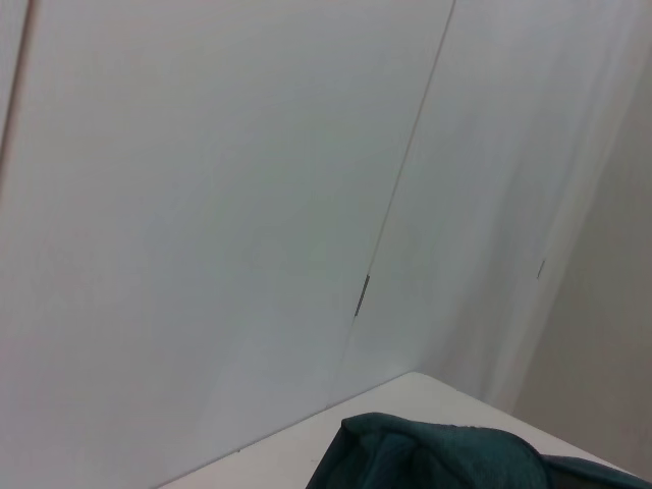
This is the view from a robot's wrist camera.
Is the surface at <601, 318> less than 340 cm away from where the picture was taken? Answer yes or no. Yes.
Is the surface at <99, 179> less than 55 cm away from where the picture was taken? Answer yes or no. Yes.
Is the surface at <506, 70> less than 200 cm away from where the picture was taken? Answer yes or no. Yes.
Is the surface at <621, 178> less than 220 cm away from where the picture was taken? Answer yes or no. Yes.
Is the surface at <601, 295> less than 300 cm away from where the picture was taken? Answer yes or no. Yes.
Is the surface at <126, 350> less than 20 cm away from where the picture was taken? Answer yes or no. No.
